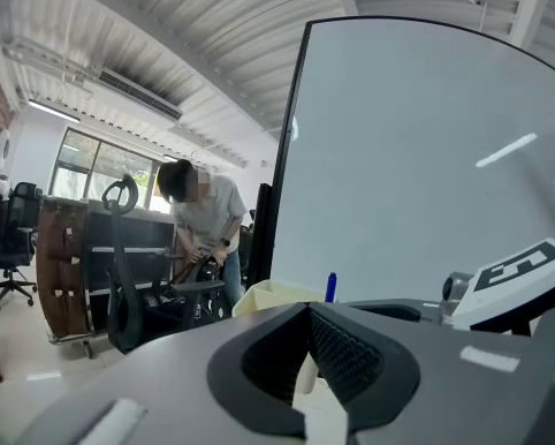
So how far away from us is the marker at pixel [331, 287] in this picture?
Depth: 20.0 centimetres.
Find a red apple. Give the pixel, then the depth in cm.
I don't see the red apple anywhere in the frame.
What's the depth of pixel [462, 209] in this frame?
It's roughly 17.8 centimetres from the lens.
